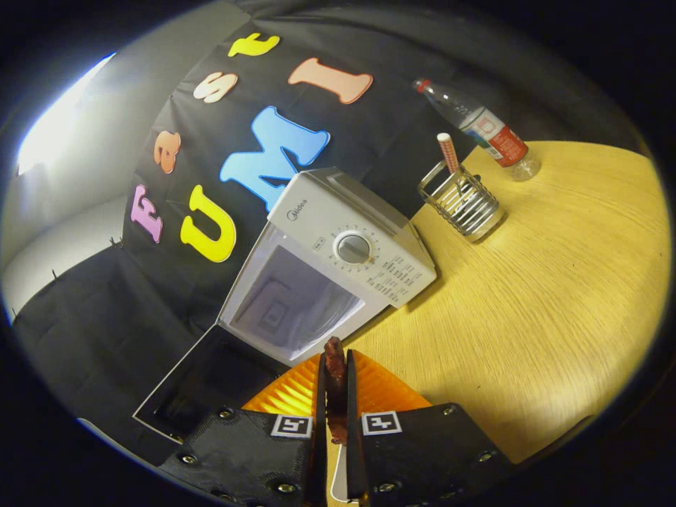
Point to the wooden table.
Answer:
(548,303)

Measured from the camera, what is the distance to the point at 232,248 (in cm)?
87.5

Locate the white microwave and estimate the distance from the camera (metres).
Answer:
(348,246), 0.279 metres

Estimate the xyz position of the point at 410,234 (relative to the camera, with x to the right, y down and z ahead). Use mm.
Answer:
(122, -38, 374)

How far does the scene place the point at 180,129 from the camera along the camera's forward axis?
698mm

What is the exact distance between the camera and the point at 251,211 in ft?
2.59

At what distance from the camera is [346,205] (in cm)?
26.5

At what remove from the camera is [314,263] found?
301mm

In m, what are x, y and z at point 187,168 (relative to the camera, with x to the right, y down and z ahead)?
(-0.637, -0.423, 0.769)

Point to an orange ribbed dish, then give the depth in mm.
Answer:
[286,394], 83 mm

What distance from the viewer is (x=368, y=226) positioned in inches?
10.63

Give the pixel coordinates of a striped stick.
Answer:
(448, 151)

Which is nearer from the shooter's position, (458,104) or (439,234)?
(458,104)

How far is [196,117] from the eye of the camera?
0.67 m

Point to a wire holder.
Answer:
[461, 201]

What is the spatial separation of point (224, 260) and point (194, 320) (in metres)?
0.50

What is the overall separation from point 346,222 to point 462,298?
17.0 cm

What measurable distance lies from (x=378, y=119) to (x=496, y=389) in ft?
2.43

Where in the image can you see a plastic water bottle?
(485,131)

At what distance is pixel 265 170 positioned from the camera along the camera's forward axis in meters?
0.72

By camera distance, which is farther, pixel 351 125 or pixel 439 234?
pixel 351 125

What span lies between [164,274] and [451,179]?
1.34 m

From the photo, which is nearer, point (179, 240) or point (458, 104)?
point (458, 104)
